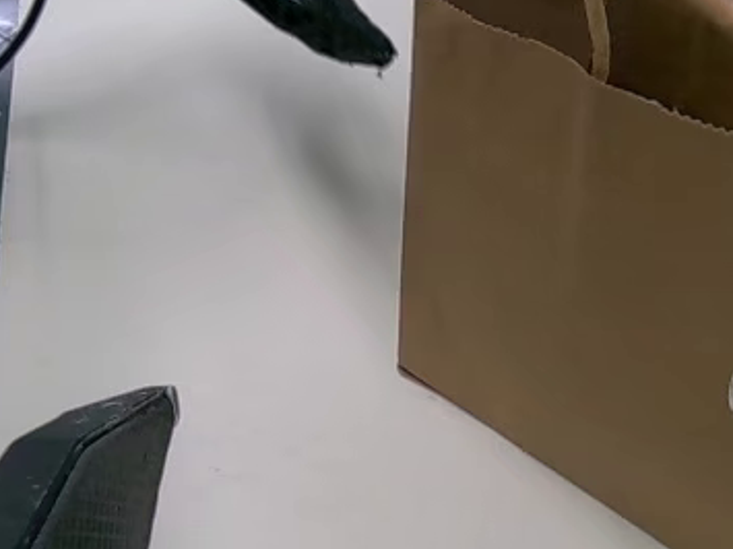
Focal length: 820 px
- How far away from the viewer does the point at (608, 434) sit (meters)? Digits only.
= 0.239
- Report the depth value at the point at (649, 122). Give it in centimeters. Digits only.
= 17.3
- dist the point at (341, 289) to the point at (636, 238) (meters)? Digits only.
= 0.158
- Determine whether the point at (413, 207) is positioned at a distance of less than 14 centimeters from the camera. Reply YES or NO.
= NO
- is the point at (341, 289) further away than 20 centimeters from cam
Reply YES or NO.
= YES
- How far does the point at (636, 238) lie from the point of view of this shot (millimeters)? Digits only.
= 193
